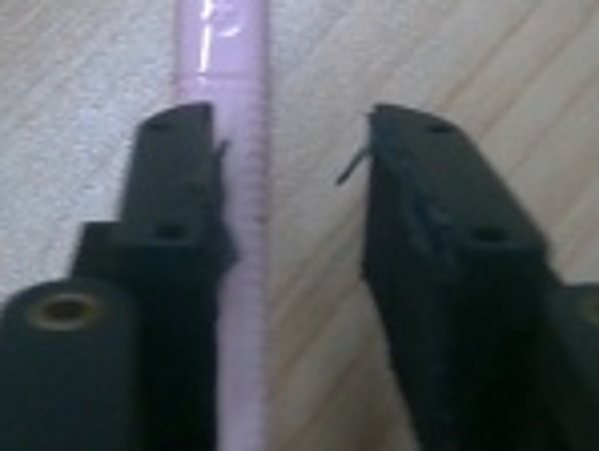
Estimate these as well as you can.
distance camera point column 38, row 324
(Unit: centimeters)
In camera coordinates, point column 38, row 324 has a depth of 7.2 cm.
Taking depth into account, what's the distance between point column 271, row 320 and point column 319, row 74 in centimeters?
The actual distance between point column 271, row 320 and point column 319, row 74 is close to 3.5 cm.
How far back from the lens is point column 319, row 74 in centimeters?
The z-distance from the camera to point column 319, row 74 is 12.2 cm.
